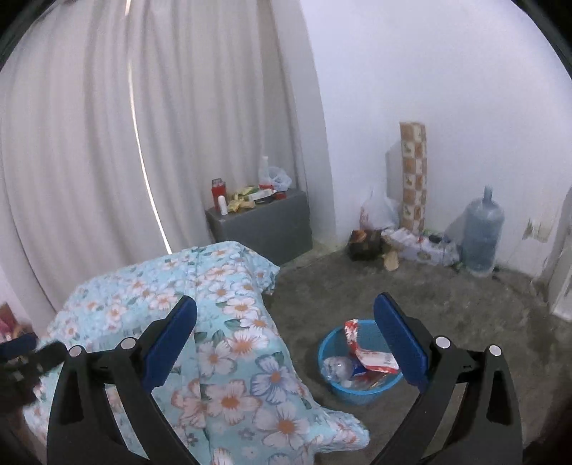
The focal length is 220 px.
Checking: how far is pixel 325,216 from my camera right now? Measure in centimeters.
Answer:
Around 144.1 centimeters.
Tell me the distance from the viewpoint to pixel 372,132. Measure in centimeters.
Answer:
Approximately 131.2 centimeters.
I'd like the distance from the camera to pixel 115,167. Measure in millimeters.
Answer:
Estimated at 906 millimeters.
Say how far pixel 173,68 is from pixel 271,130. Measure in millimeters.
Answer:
About 793 millimeters apart.
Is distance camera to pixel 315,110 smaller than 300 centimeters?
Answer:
Yep.
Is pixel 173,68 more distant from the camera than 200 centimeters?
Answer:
Nope.
